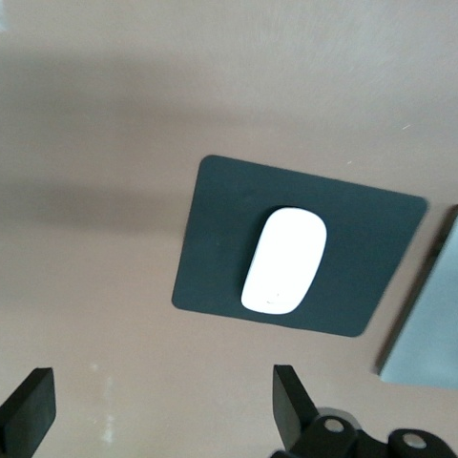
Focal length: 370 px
Should the end effector go left or right so it's aligned with the mouse @ 282,260? Answer in a sentence. For the mouse @ 282,260, it's right.
What is the depth gap between the gripper fingertips and the mouse @ 282,260, along the approach direction only? Tell me briefly. Still 16.8 centimeters.
Which way in the onboard image, up or down, gets the tool pointing at the mouse @ 282,260? Tell me briefly. Up, as the camera sees it.
